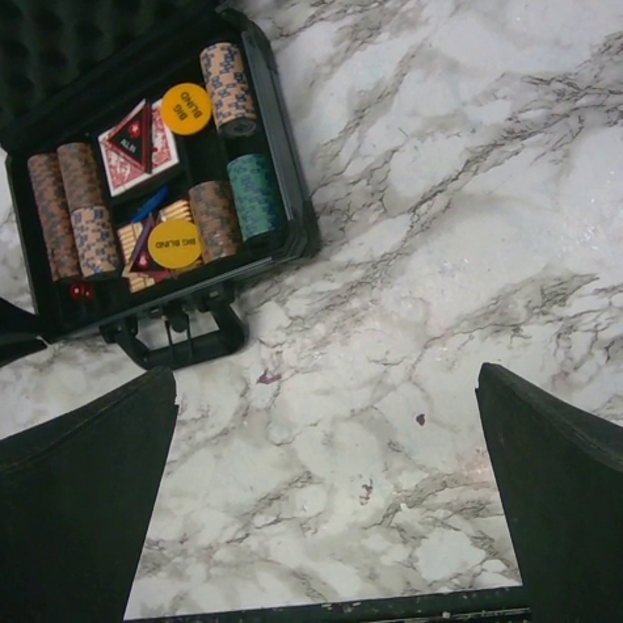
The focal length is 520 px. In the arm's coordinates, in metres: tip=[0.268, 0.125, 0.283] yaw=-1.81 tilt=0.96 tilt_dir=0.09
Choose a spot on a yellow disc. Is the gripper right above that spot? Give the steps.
Yellow disc: at (186, 104)
Going straight down, the gripper lands at: (491, 340)
Error right in the image ≈ -0.264 m
Error up in the image ≈ 0.221 m
Image right, in the arm's axes = (cos(yaw), sin(yaw)) = (cos(-1.81), sin(-1.81)) = (-0.237, -0.972)
Image up, in the arm's axes = (-sin(yaw), cos(yaw)) = (0.972, -0.237)
Move = error right × image right + error up × image up = -0.264 × (-0.237, -0.972) + 0.221 × (0.972, -0.237) = (0.277, 0.204) m
Target = tip + move = (0.268, 0.125) + (0.277, 0.204) = (0.545, 0.329) m
Length of the move = √(0.277² + 0.204²) = 0.344 m
Lined up (within 0.02 m)? 0.344 ≥ 0.02, so no
